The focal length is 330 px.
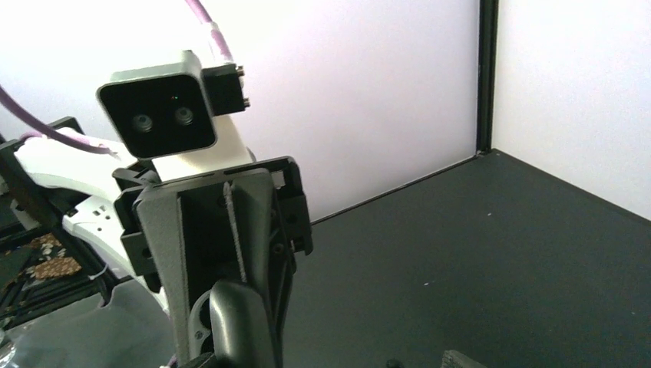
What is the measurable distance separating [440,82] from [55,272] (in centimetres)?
106.7

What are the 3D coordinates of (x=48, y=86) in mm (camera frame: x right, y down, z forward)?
(-447, -162, 538)

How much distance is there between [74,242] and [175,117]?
0.690m

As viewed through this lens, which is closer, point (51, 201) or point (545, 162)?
point (51, 201)

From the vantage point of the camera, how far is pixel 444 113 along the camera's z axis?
0.843 metres

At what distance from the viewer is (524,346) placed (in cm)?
45.6

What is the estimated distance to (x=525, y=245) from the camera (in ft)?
1.965

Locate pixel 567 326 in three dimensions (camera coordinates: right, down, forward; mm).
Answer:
(348, 200, 465)

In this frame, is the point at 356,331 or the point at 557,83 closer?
the point at 356,331

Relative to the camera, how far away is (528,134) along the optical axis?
0.781 m

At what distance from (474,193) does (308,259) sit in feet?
1.316

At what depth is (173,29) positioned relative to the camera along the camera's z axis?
0.564m

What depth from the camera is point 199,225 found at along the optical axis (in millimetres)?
171

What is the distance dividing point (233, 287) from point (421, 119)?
30.55 inches

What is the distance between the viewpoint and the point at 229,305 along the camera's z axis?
125mm

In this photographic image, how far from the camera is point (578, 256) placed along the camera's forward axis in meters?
0.557

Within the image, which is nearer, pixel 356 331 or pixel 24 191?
pixel 24 191

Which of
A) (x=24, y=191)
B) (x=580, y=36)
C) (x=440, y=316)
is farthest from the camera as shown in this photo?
(x=580, y=36)

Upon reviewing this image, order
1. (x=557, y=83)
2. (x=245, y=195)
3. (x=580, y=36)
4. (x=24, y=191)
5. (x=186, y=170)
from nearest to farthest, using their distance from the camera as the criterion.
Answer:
(x=245, y=195) < (x=186, y=170) < (x=24, y=191) < (x=580, y=36) < (x=557, y=83)

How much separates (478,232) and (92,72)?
29.68 inches

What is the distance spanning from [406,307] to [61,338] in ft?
2.229

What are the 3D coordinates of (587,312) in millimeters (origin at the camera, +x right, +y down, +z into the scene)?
(385, 184, 476)

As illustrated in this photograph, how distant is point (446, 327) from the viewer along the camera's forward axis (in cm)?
50.3
